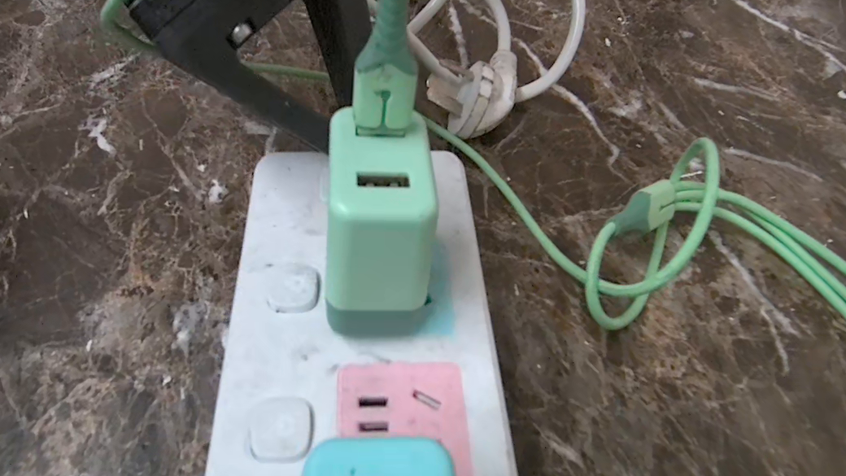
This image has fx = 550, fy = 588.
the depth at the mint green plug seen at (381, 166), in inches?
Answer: Approx. 5.2in
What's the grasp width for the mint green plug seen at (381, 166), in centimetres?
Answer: Approx. 2.5cm
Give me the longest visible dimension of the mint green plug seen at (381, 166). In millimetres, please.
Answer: Approx. 50mm
